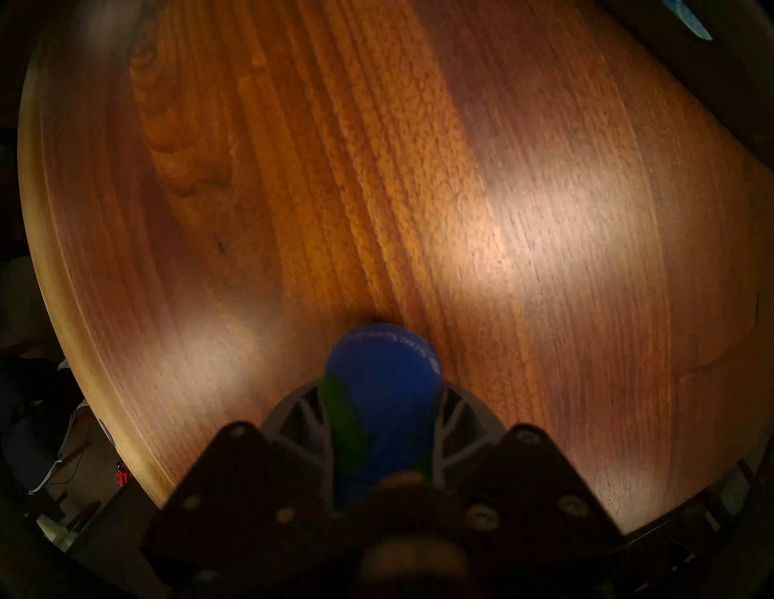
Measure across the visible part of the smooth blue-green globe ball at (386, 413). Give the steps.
Real size ≈ 3.7 cm
Endpoints: (326, 421), (440, 407)
Size in the image = √((440 - 326)² + (421 - 407)²) = 115 px
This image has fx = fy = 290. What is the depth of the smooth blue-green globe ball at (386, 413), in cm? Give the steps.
Distance from the camera = focal length × real size / size in the image = 290 × 3.7 / 115 = 9.3 cm
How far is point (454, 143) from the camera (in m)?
0.10
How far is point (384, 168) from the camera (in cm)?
10.9
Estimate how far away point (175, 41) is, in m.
0.10
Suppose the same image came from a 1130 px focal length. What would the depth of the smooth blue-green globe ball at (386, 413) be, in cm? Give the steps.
Distance from the camera = focal length × real size / size in the image = 1130 × 3.7 / 115 = 36.4 cm
